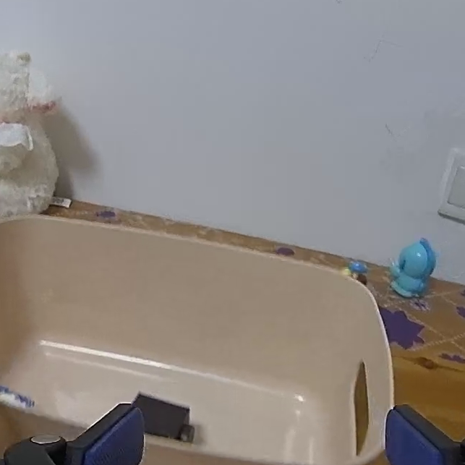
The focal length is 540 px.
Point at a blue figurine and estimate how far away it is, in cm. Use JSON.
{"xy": [414, 263], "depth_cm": 63.1}
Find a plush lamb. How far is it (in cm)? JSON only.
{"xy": [4, 100], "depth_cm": 58.5}
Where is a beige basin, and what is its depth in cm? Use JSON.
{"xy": [88, 316], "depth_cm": 44.0}
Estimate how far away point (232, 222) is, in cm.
73.3
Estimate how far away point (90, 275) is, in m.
0.42
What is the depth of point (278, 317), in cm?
42.3
